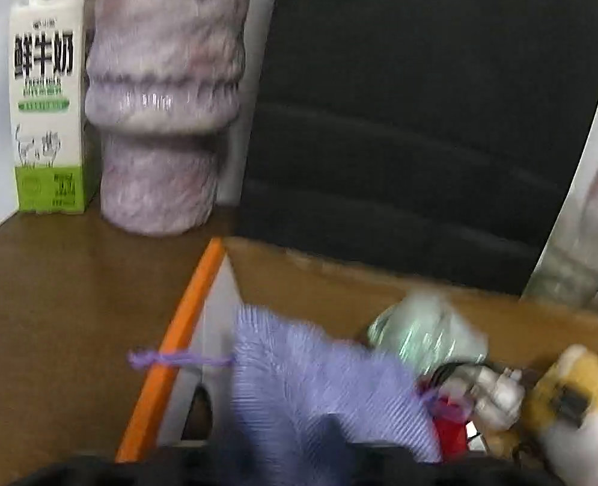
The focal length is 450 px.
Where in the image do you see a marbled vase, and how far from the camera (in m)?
(167, 109), 0.308 m

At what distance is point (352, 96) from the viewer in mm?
309

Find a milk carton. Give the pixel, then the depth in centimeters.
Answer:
(47, 109), 33.3 centimeters

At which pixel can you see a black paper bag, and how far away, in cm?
(432, 109), 30.6 cm

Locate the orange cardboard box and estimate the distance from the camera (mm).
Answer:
[152, 403], 133 mm

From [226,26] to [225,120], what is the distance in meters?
0.075

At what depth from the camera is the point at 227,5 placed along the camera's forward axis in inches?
11.58

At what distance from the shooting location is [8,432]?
0.583ft

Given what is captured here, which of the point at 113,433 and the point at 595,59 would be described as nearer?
the point at 113,433

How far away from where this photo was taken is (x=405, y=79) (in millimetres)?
300

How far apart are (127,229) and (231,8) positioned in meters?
0.199

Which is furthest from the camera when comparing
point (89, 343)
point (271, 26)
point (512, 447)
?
point (271, 26)

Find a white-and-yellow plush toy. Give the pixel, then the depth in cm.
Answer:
[594,427], 18.5 cm

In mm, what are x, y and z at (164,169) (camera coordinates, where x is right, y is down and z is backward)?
(-106, -61, -345)

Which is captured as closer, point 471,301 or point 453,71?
point 471,301

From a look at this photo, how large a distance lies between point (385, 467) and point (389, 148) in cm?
27.2

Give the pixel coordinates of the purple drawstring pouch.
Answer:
(318,386)

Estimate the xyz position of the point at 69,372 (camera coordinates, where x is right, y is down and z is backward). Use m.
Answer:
(-0.130, 0.069, -0.222)

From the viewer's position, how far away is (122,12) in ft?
0.903

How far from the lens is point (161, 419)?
135 millimetres

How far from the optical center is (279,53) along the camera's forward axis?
0.297 m

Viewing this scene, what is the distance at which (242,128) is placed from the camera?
1.289 ft

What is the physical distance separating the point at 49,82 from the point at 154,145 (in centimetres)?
11.7
